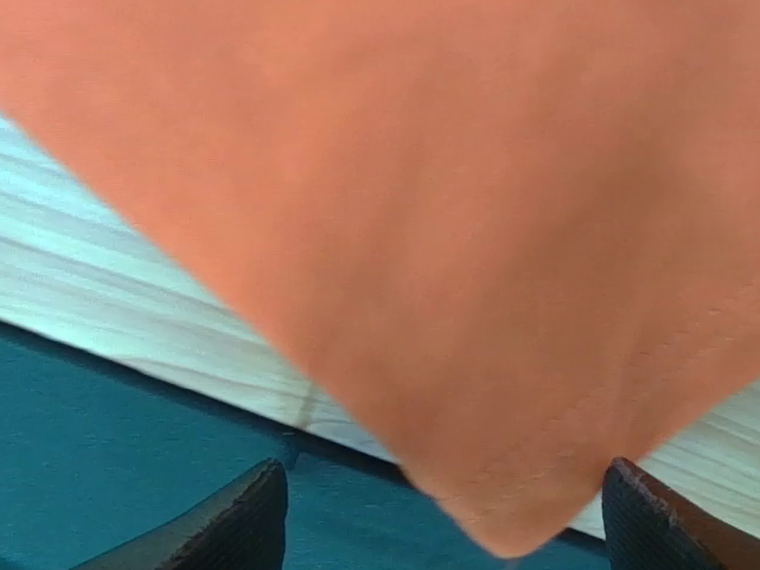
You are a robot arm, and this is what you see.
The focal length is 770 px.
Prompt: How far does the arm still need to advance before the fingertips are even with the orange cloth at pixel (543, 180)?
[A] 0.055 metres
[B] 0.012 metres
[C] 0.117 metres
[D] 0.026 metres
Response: D

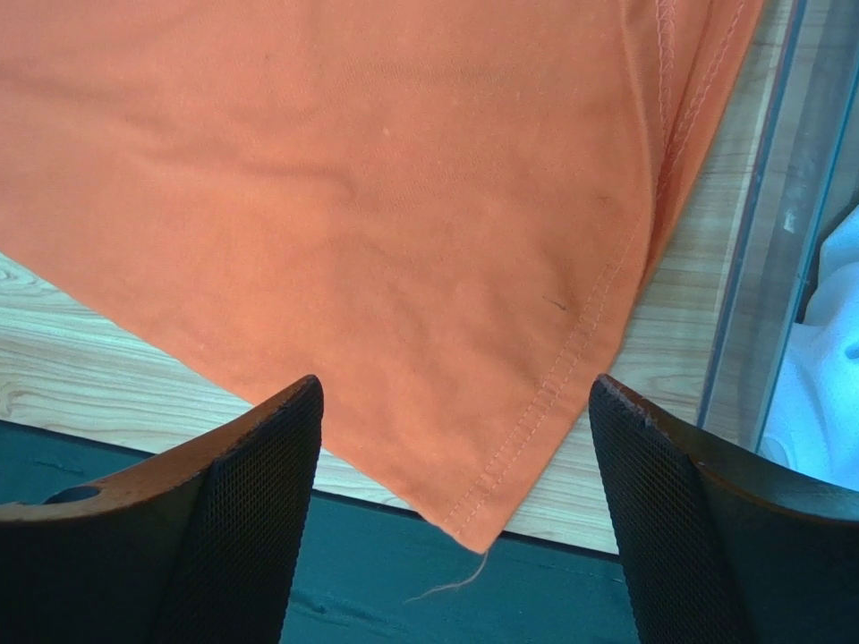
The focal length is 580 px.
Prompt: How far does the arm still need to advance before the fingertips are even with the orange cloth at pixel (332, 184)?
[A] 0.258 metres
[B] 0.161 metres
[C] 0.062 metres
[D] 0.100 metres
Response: D

